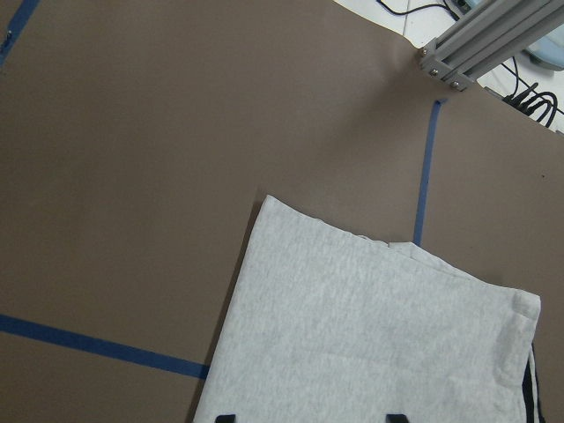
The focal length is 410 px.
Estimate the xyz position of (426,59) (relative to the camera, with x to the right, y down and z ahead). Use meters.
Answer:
(0.166, -0.178, 0.474)

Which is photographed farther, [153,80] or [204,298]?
[153,80]

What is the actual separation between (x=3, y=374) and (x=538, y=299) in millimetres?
515

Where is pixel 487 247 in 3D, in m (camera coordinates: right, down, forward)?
(0.231, 0.038, 0.460)

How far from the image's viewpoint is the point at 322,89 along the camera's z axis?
42.0cm

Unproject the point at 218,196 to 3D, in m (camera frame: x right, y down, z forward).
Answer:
(-0.054, -0.014, 0.347)

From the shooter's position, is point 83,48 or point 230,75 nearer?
point 83,48

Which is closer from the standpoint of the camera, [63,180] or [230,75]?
[63,180]

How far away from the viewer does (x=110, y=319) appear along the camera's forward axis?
11.50 inches

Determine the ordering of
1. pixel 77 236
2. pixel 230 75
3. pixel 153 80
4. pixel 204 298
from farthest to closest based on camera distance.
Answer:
pixel 230 75 > pixel 153 80 > pixel 204 298 > pixel 77 236

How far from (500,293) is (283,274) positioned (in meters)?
0.259

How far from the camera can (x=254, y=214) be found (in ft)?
1.170

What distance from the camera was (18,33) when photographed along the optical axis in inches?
12.38

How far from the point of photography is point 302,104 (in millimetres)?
406

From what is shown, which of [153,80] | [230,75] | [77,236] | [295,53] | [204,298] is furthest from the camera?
[295,53]

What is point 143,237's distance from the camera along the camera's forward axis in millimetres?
315

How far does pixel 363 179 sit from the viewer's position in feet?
1.356

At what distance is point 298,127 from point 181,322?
20.9 centimetres

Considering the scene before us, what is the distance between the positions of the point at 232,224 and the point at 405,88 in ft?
0.877

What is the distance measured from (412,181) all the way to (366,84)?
0.118 m

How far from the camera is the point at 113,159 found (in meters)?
0.320

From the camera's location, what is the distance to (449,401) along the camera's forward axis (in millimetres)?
390

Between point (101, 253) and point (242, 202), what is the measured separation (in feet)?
0.389
